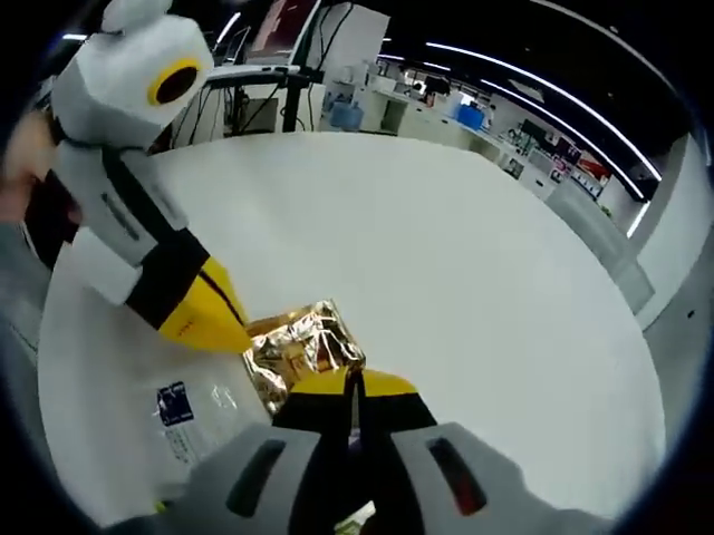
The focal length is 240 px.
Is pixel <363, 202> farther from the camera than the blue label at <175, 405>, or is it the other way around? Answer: Pixel <363, 202>.
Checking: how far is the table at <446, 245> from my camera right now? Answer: 9.2 inches or so.
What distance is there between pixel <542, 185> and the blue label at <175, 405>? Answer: 87.6 inches or so.
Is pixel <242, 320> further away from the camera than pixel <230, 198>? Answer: No.
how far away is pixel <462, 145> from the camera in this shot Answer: Maybe 81.8 inches.
